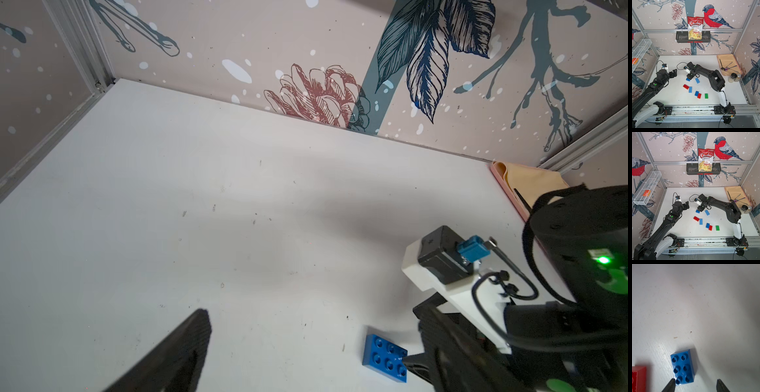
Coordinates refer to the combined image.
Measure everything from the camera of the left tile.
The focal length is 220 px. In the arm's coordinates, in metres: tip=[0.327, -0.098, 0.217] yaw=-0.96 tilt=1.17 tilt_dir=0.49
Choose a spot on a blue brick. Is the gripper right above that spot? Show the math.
Blue brick: pixel (382, 352)
Where the gripper would land: (264, 357)
Offset right in the picture ≈ 0.137 m
Offset up in the picture ≈ 0.005 m
Picture right, in the arm's axes = (cos(yaw), sin(yaw)) = (cos(-0.96), sin(-0.96)) = (0.574, -0.819)
Picture up, in the arm's axes = (-sin(yaw), cos(yaw)) = (0.819, 0.574)
Move = offset right · picture right + offset up · picture up = 0.137 · (0.574, -0.819) + 0.005 · (0.819, 0.574) = (0.083, -0.109) m
Target = tip + move = (0.327, -0.098) + (0.083, -0.109) = (0.410, -0.207) m
Length of the move = √(0.083² + (-0.109)²) = 0.137 m
Lined up (within 0.02 m)? 0.137 ≥ 0.02, so no
